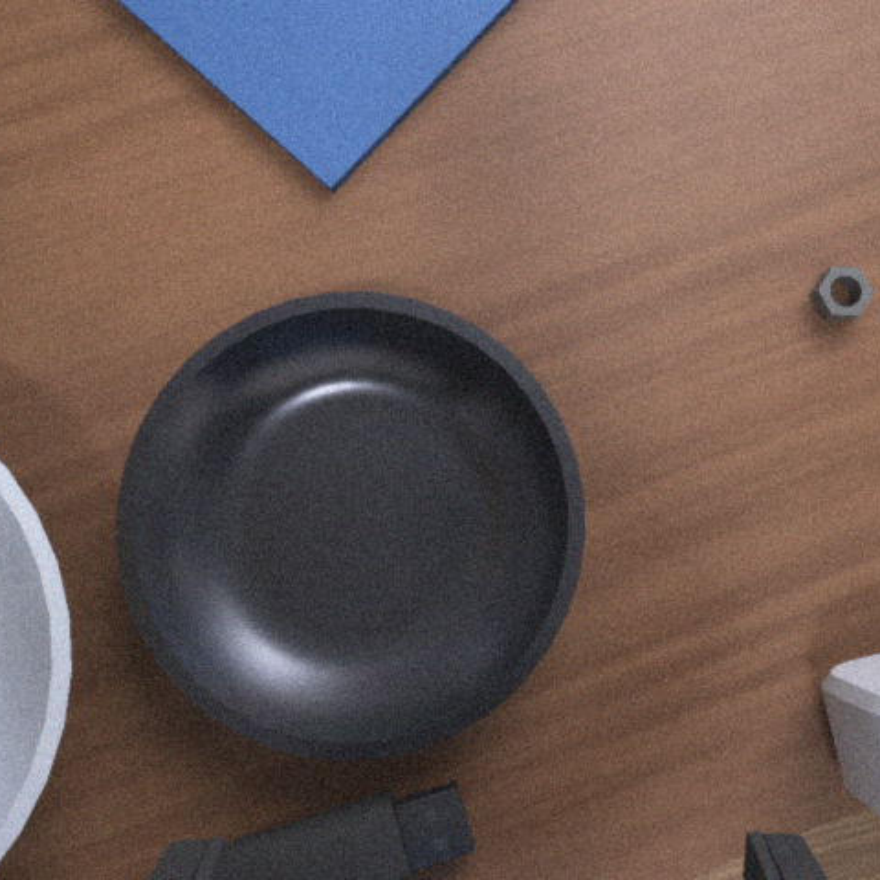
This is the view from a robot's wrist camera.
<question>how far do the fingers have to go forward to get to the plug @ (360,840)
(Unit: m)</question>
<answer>Around 0.040 meters</answer>
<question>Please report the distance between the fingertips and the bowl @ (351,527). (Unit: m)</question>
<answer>Around 0.072 meters</answer>
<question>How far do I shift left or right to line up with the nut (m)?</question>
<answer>0.074 meters right</answer>
